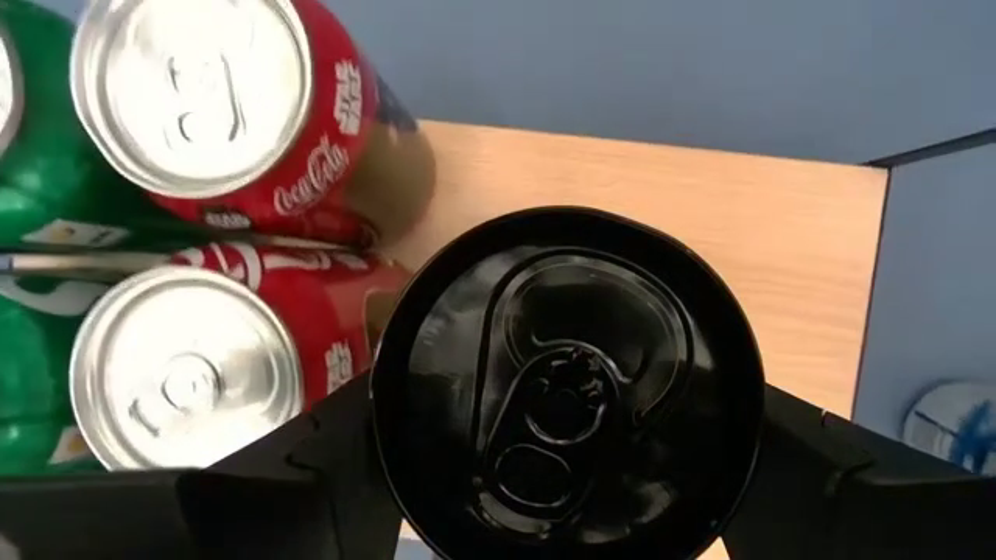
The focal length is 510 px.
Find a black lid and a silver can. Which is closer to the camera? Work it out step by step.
Black lid: pixel (568, 381), depth ≈ 8.0 cm
Silver can: pixel (184, 366), depth ≈ 12.7 cm
Comparison: 8.0 < 12.7
Answer: black lid
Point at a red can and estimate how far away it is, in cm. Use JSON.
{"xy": [234, 98], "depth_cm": 12.1}
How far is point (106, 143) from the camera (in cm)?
11.7
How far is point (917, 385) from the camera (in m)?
0.265
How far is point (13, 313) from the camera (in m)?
0.130
